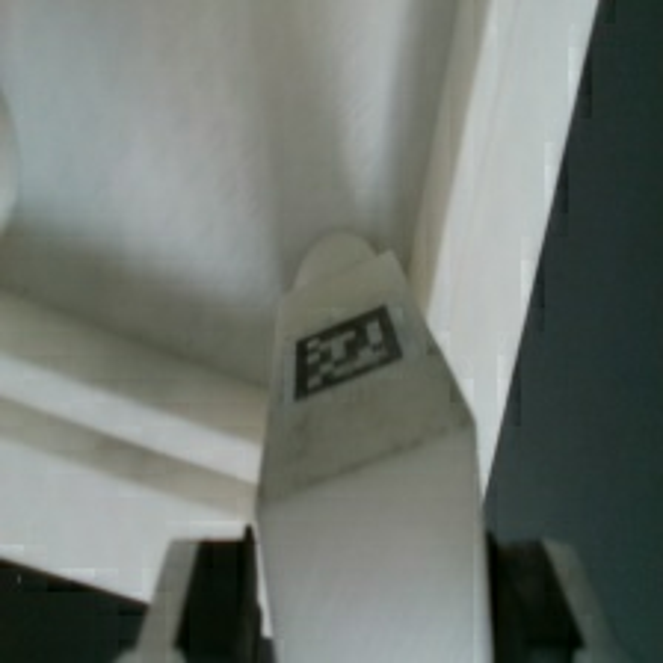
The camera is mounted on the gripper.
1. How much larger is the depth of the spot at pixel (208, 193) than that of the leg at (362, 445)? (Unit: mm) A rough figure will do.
72
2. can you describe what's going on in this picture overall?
a gripper is holding a pale, tapered block-like part with a small printed marker on it. behind it is a white piece with raised edges, and the area off to the right is dark. the image is a bit blurry.
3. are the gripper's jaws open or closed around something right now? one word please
closed
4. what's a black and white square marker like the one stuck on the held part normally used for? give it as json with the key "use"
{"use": "helping a camera identify and track an object's position"}
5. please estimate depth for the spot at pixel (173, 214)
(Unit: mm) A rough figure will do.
139
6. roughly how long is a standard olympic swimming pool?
an olympic swimming pool is 50 metres long.
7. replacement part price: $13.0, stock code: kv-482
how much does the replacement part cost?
$13.0
